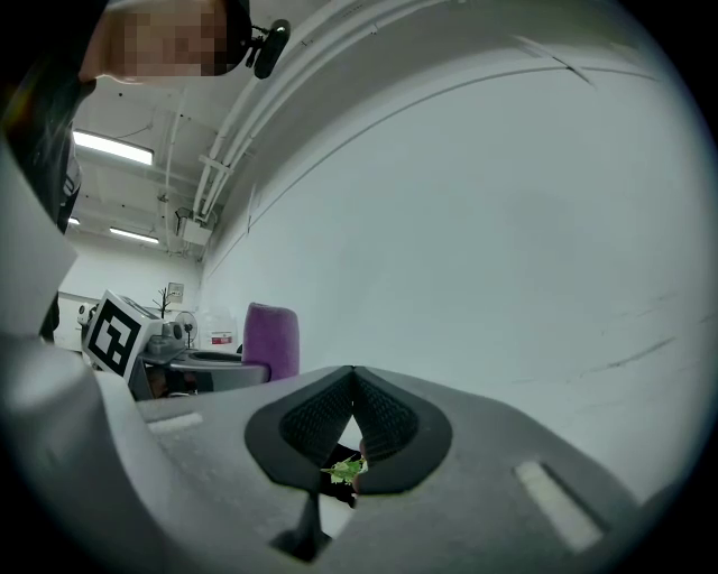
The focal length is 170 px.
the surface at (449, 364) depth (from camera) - 37 cm
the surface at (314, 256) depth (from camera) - 74 cm
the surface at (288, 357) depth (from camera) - 18 cm
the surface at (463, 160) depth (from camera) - 40 cm
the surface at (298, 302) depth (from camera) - 76 cm
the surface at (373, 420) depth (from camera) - 8 cm
